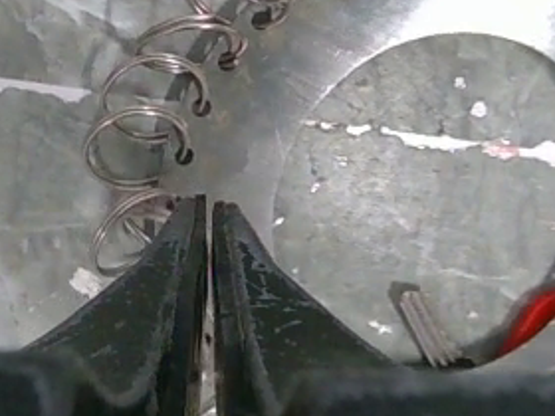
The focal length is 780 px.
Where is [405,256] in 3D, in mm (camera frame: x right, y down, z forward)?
(31, 12, 198)

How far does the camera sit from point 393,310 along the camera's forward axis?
20.2 cm

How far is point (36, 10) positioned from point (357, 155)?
0.264 feet

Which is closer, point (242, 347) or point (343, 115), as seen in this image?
point (242, 347)

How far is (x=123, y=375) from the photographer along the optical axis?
73 mm

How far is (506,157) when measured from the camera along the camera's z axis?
19.7 centimetres

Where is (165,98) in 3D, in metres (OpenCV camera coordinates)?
(-0.025, -0.024, 0.169)

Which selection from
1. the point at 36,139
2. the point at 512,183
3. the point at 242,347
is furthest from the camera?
the point at 512,183

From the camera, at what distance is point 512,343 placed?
213 mm

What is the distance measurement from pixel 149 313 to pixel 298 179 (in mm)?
96

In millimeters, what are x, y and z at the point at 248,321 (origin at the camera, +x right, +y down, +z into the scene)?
(-3, 13, 91)

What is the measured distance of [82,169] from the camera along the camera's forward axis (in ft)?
0.554

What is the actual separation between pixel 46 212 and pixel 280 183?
0.054 metres

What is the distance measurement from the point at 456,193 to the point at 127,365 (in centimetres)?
13.5

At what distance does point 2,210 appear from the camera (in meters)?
0.167

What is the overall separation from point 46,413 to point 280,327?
0.057 meters

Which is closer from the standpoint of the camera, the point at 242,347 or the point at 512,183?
the point at 242,347

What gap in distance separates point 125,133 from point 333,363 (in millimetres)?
103

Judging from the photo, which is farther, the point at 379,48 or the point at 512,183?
the point at 512,183

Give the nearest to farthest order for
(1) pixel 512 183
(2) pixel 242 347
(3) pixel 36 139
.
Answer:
(2) pixel 242 347, (3) pixel 36 139, (1) pixel 512 183

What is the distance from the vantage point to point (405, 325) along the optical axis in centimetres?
20.4

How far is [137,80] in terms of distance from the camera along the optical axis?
6.54 inches

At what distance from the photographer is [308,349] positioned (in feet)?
0.270
